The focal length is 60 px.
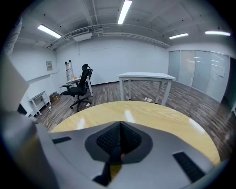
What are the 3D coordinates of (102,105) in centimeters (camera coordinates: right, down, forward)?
(-8.9, 5.8, 27.5)

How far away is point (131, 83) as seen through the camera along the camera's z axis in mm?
3036

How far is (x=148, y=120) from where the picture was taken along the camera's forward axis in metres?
0.169

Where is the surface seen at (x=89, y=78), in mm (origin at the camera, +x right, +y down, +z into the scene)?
(-1455, -736, 2439)

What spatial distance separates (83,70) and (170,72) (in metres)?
5.619

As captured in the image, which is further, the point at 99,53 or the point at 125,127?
the point at 99,53

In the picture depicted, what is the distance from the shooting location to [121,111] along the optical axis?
22.5 centimetres

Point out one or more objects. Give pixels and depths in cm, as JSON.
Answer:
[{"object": "round table", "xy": [165, 118], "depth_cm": 15.7}, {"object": "white table", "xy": [145, 77], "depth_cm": 74.1}, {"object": "office chair", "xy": [79, 90], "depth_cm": 123.1}]

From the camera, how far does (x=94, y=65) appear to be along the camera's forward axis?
2.933 m

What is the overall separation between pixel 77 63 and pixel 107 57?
1.853 metres

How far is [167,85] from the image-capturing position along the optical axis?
0.643m

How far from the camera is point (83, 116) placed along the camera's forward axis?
0.676 ft

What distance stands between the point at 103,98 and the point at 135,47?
3.620 meters

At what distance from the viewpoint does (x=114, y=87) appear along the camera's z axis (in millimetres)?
2746

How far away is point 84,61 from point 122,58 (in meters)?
2.293

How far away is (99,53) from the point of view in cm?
272.7

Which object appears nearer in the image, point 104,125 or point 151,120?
point 104,125
